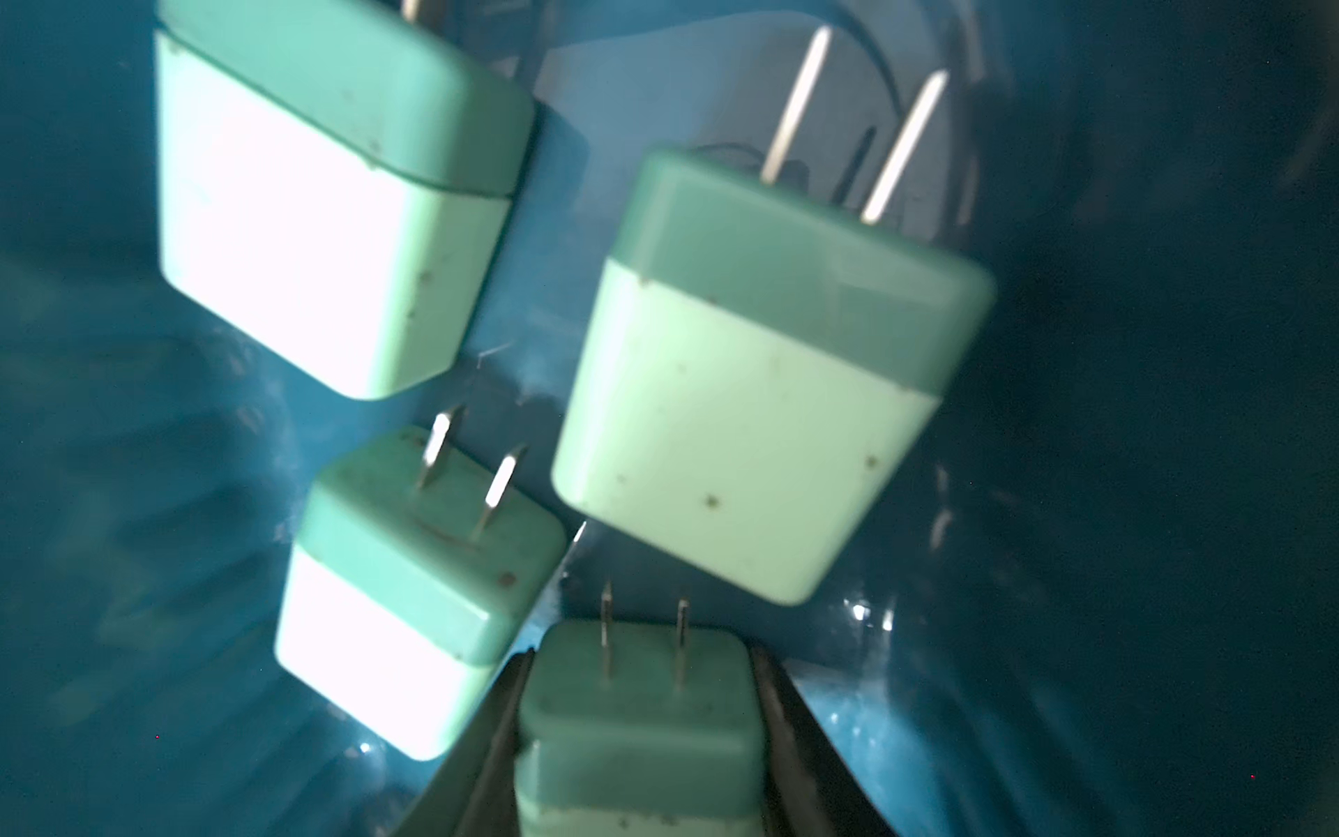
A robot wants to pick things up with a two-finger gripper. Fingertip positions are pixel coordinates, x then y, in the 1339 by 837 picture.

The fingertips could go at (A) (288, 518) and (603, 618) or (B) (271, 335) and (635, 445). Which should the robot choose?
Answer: A

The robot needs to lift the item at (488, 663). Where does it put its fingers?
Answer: [[294, 479], [566, 657]]

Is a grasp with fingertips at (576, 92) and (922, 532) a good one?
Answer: Yes

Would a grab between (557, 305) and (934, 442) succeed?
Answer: Yes

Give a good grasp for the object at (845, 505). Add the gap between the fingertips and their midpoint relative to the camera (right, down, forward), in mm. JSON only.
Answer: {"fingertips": [[550, 279], [942, 446]], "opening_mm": 64, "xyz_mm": [14, -8, 72]}

